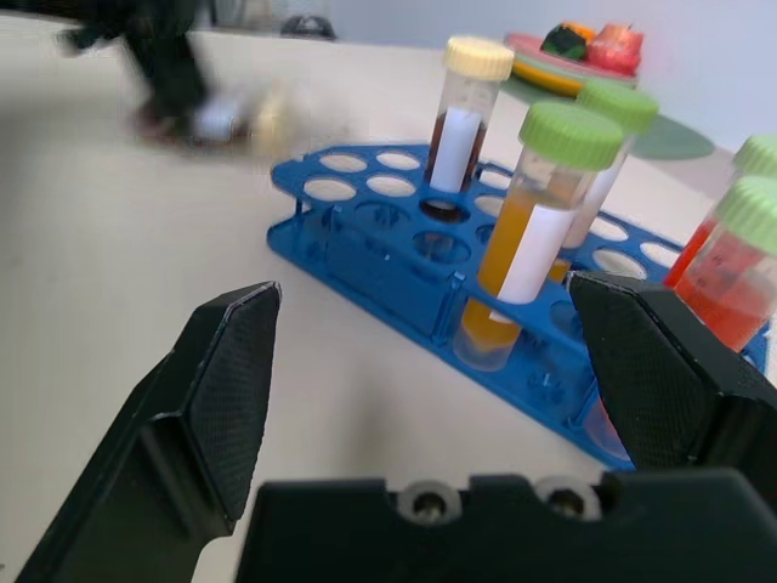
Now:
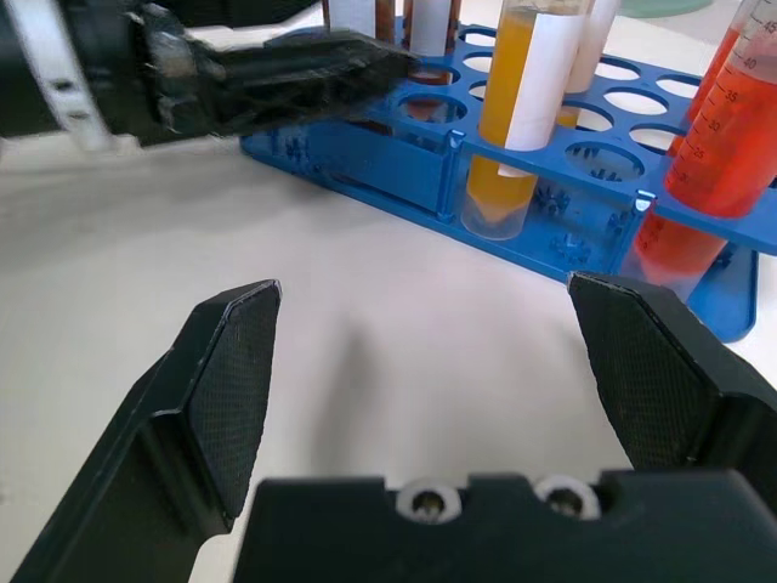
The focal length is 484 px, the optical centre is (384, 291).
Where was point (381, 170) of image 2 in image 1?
[389, 291]
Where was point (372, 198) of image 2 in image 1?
[376, 311]
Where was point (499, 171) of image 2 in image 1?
[490, 315]
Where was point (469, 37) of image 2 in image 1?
[484, 175]
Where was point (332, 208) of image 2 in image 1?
[339, 313]
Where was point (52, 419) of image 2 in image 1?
[62, 486]
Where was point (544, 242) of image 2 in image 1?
[523, 378]
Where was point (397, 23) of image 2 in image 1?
[425, 150]
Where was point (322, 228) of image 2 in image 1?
[328, 332]
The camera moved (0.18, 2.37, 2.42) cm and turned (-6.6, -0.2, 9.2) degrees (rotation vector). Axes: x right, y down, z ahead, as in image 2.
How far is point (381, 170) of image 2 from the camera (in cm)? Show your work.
Same point in image 1: (389, 291)
Lens distortion: small
With the camera's turn undone = (389, 291) rotated by (6.6, 0.2, -9.2) degrees = (386, 234)
Shift in y = 234 - 170 = 64 px
Pixels from centre = 234 - 291 = -57 px
Depth = (focal length · move down - pixels from centre · move ahead) / shift = (484 · 2.37 - (-57) · 2.42) / 64 = (1147.08 - (-137.94)) / 64 = 1285.02 / 64 = 20.1 cm
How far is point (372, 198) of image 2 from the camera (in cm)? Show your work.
Same point in image 1: (376, 311)
Lens distortion: small
With the camera's turn undone = (376, 311) rotated by (6.6, 0.2, -9.2) degrees = (377, 256)
Shift in y = 256 - 198 = 58 px
Pixels from centre = 256 - 291 = -35 px
Depth = (focal length · move down - pixels from centre · move ahead) / shift = (484 · 2.37 - (-35) · 2.42) / 58 = (1147.08 - (-84.7)) / 58 = 1231.78 / 58 = 21.2 cm
